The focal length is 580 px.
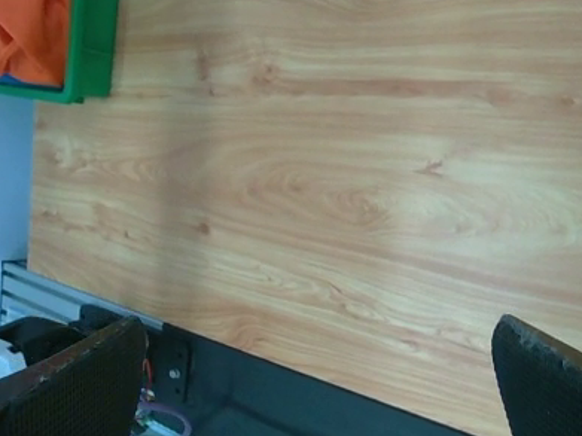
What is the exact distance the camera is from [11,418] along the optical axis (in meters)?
0.085

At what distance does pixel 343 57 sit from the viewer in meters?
0.510

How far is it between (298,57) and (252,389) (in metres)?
0.326

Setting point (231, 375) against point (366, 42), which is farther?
point (231, 375)

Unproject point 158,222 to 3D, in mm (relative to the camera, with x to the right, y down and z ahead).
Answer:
(-149, 6, 664)

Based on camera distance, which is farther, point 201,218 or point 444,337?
point 201,218

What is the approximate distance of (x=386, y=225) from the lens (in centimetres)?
48.6

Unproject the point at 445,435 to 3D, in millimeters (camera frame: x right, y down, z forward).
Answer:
(126, 176, 452)

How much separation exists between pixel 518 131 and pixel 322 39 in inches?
7.83

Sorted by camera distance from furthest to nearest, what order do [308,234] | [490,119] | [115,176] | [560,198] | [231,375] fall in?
1. [115,176]
2. [231,375]
3. [308,234]
4. [490,119]
5. [560,198]

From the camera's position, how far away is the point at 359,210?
50.2cm

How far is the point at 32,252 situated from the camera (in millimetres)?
834

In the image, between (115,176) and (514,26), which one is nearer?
(514,26)

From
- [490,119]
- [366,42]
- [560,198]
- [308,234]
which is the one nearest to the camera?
[560,198]

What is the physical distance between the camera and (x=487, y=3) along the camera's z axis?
0.431 m

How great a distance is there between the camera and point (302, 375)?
541 millimetres

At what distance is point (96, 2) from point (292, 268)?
384 mm

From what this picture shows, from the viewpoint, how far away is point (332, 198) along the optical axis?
1.700 ft

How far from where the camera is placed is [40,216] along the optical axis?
2.673 feet

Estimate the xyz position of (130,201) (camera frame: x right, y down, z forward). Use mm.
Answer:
(-189, -18, 694)

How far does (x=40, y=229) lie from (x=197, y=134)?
1.082 ft

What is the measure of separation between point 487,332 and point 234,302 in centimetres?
26.5

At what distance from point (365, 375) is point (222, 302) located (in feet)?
0.588
